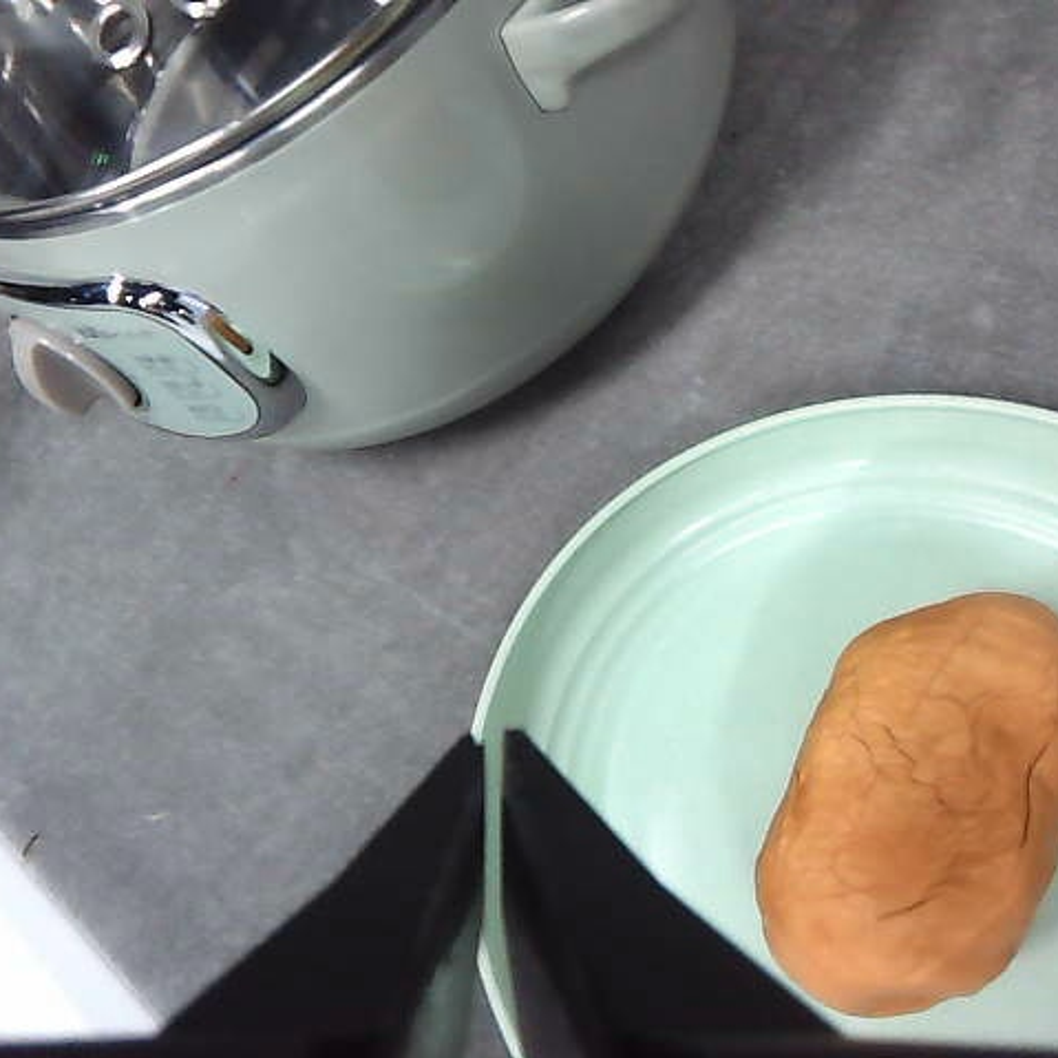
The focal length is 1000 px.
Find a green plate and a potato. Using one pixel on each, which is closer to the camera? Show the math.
Green plate: pixel (670, 652), depth ≈ 27.0 cm
Potato: pixel (908, 855), depth ≈ 18.5 cm
Compare the depths: 18.5 < 27.0
Closer: potato
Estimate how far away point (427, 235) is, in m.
0.239
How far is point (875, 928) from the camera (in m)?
0.185
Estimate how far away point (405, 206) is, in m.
0.231
